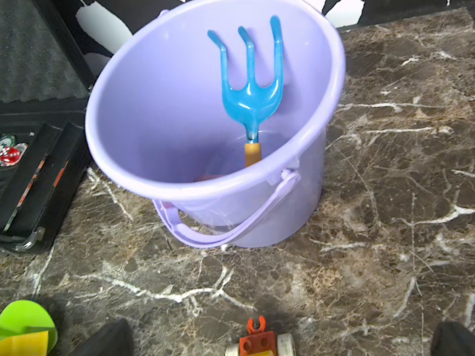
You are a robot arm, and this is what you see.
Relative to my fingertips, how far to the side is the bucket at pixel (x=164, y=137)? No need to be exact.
My estimate is 13 cm to the left.
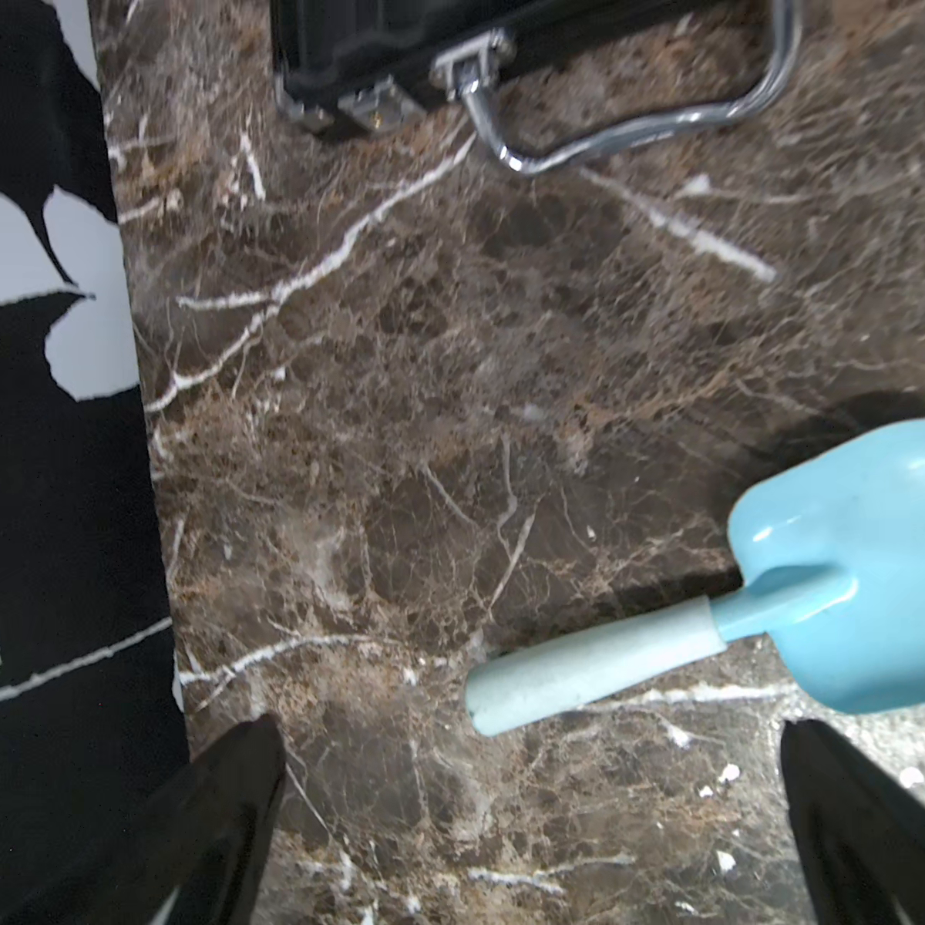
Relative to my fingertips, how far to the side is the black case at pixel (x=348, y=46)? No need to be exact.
My estimate is 7 cm to the left.
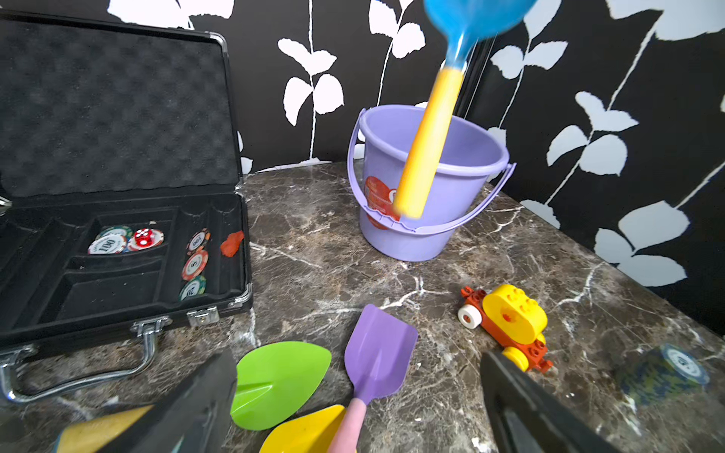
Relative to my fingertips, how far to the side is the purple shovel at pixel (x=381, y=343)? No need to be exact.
My estimate is 3 cm to the right.
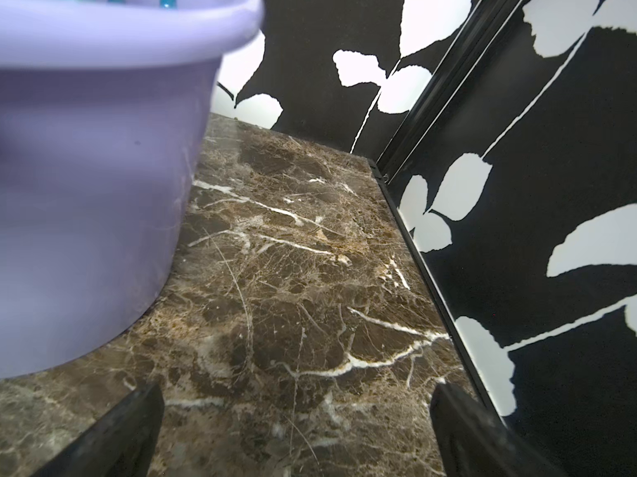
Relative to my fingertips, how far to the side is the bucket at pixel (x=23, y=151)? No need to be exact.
My estimate is 7 cm to the left.
